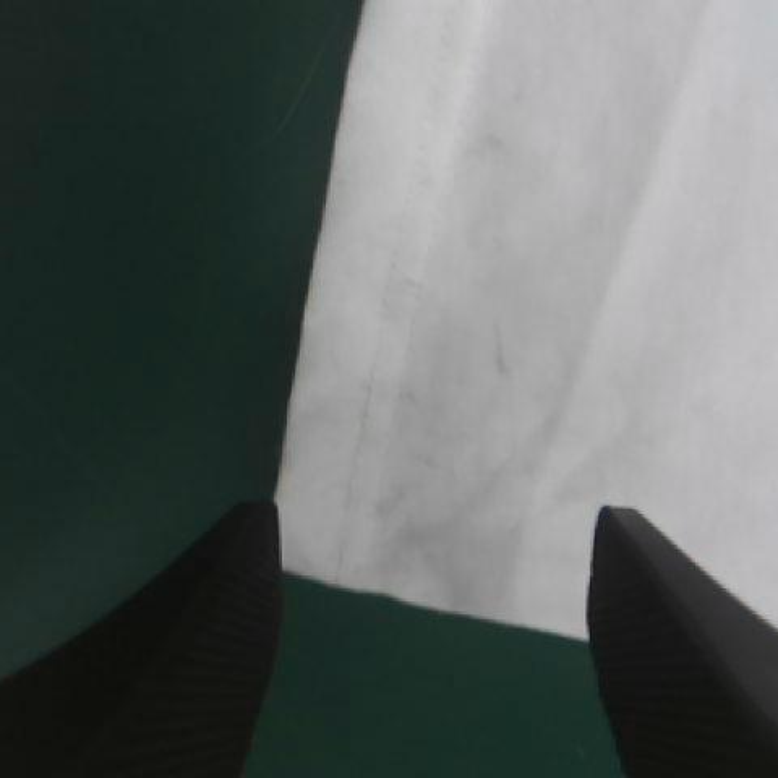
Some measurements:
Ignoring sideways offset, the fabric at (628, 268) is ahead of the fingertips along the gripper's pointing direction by 3.0 cm.
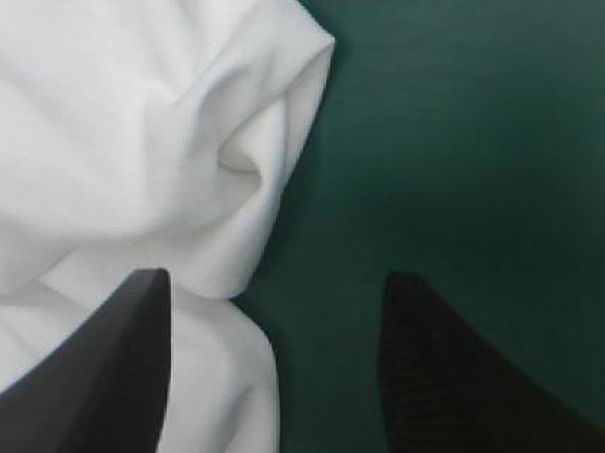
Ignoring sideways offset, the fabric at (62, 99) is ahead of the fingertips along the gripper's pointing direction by 6.6 cm.
